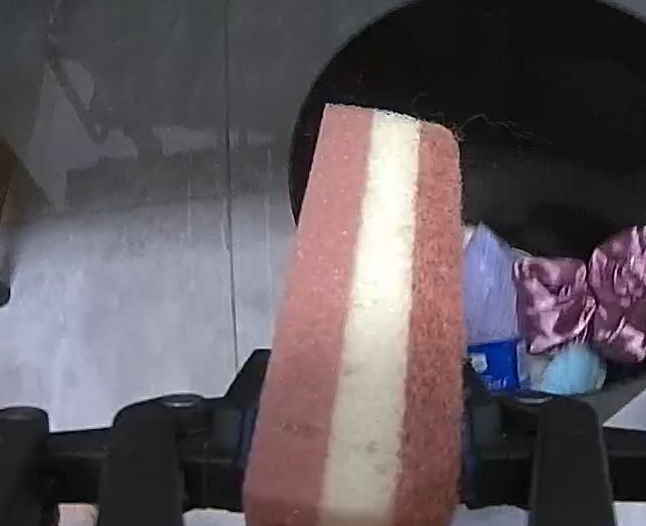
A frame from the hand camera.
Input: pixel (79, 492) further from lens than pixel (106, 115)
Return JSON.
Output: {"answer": false}
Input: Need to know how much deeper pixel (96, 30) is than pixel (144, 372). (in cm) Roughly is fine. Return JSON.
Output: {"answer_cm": 17}
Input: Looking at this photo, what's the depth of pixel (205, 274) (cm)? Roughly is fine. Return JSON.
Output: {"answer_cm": 61}
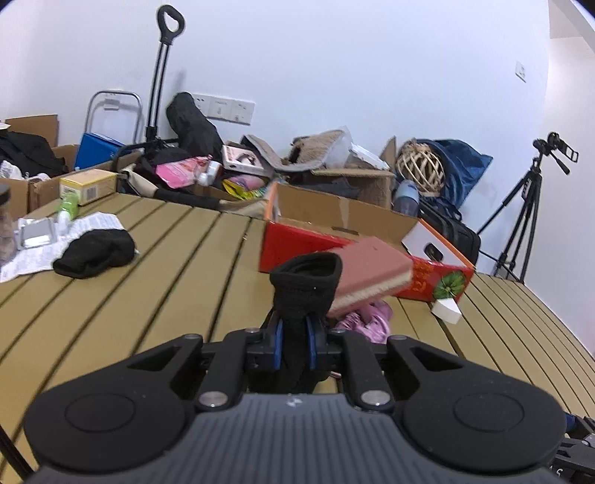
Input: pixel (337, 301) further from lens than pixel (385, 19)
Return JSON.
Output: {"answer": false}
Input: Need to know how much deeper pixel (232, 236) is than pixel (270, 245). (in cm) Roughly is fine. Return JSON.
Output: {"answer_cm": 10}
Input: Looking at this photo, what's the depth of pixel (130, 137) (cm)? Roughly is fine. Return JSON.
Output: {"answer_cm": 92}
